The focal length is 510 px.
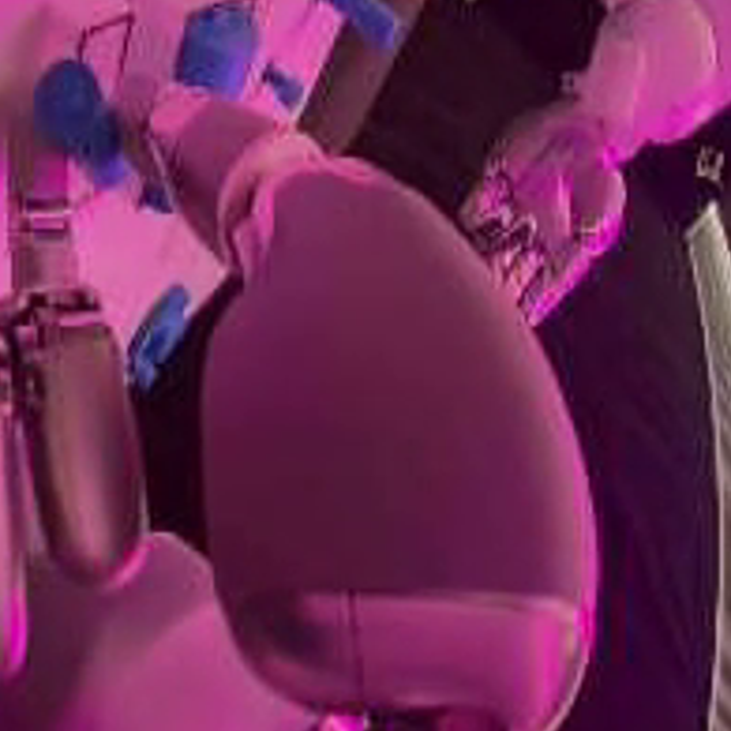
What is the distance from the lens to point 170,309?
13.67 inches

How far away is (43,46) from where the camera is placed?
93 mm

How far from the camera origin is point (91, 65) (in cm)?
9.7

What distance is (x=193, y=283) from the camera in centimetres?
37.6

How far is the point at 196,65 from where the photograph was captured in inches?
4.81

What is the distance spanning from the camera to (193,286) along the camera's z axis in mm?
382

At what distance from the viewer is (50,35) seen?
0.093 m
